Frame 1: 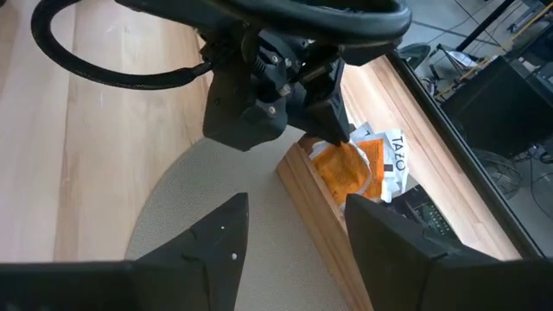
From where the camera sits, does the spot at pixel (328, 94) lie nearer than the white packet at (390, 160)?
Yes
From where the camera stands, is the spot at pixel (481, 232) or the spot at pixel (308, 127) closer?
spot at pixel (308, 127)
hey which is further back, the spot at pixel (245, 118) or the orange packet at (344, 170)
orange packet at (344, 170)
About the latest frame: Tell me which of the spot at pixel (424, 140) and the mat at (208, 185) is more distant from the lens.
spot at pixel (424, 140)
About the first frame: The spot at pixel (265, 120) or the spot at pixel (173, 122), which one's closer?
spot at pixel (265, 120)
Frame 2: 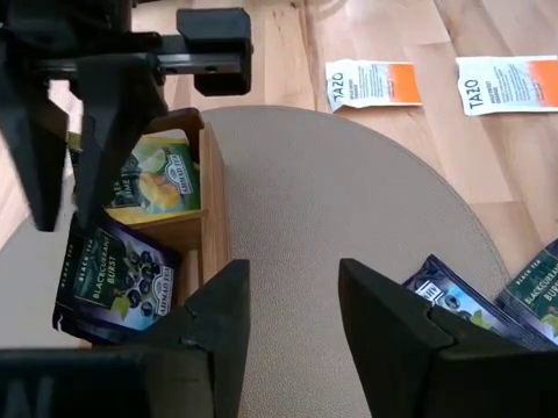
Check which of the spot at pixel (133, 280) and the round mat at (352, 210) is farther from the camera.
round mat at (352, 210)
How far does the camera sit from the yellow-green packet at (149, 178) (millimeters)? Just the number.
252
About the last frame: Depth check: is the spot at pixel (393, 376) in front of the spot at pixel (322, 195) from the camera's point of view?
Yes
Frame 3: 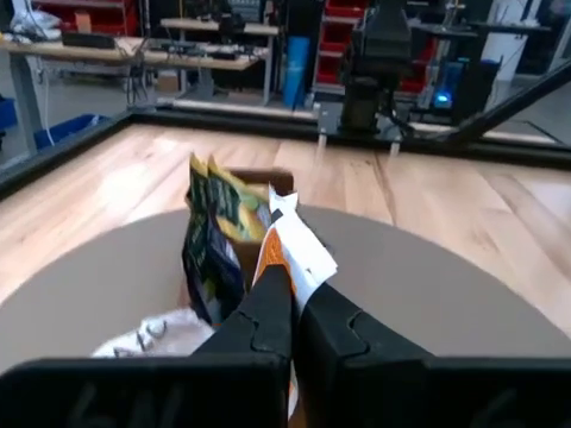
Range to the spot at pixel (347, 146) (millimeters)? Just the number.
598
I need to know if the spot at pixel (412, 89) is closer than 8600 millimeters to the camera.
Yes
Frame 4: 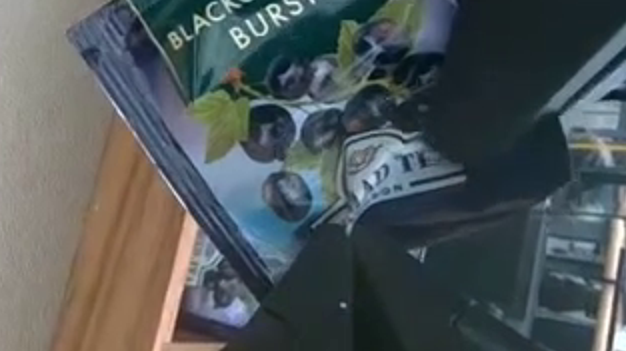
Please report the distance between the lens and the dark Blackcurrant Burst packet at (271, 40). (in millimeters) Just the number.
111
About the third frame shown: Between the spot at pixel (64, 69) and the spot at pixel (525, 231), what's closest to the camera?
spot at pixel (525, 231)
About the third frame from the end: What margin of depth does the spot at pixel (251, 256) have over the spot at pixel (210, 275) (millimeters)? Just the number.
50
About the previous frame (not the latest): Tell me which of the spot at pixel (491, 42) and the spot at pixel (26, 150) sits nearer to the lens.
spot at pixel (26, 150)
